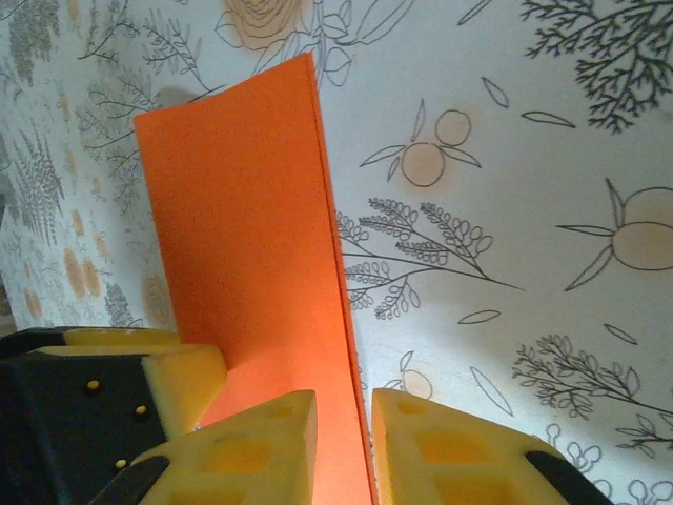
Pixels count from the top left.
What do the fingertips have to move, sideways, up/down and forward/back, to reach the paper @ (242, 209)? In cm, please.
left by 3.5 / up by 2.4 / forward by 6.8

